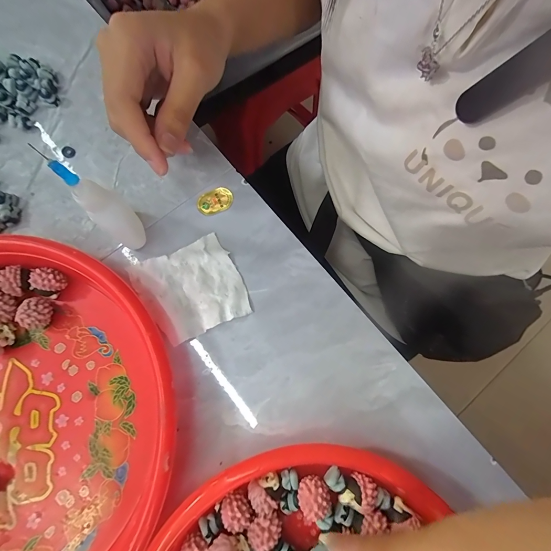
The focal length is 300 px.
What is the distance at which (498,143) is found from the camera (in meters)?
0.164

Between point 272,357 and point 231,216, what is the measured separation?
11.0 cm

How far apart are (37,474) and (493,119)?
33.6 centimetres

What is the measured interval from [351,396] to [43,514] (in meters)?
0.203

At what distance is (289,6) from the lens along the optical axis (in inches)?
10.99

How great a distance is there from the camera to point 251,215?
9.26 inches

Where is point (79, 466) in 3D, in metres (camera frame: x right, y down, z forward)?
(-0.123, 0.120, 0.191)

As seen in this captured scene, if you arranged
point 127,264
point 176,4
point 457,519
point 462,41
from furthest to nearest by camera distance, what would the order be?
point 176,4 > point 127,264 > point 462,41 > point 457,519

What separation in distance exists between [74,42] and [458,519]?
1.393ft

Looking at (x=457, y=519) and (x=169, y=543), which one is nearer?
(x=457, y=519)

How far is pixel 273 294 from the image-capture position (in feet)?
0.723

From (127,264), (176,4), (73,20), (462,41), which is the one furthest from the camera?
(176,4)

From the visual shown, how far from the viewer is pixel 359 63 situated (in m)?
0.217

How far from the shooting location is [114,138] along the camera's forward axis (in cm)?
24.8

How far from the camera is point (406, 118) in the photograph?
20.4cm

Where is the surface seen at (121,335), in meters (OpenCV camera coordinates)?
(-0.105, 0.041, 0.208)

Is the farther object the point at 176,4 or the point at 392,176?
the point at 176,4

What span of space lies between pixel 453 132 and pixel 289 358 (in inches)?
6.83

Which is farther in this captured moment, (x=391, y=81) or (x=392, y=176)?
(x=392, y=176)

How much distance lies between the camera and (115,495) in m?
0.186

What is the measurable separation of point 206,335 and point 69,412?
10.0 centimetres

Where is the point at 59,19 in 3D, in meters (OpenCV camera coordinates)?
(-0.198, -0.235, 0.279)

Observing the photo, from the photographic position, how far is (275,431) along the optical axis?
0.650ft
